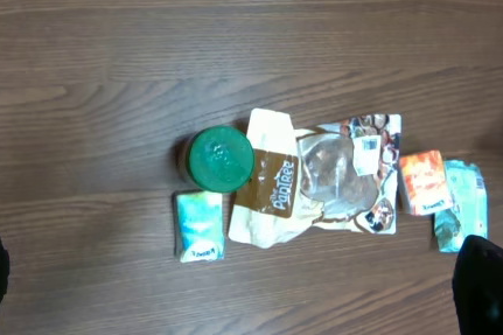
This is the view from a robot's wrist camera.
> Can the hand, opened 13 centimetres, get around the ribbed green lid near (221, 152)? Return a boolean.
True
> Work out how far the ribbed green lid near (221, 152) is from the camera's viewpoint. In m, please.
0.37
